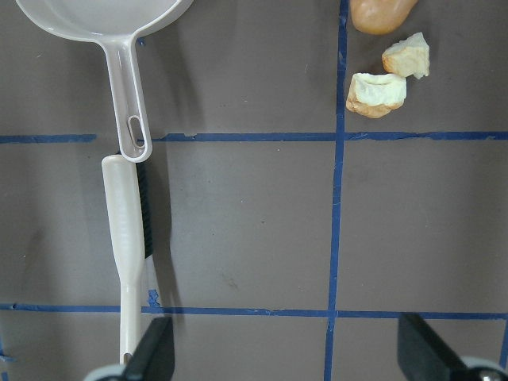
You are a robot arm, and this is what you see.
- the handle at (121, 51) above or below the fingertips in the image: above
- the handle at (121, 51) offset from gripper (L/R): 14.7 cm left
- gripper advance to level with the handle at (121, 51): 22.2 cm
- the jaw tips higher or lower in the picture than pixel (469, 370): higher
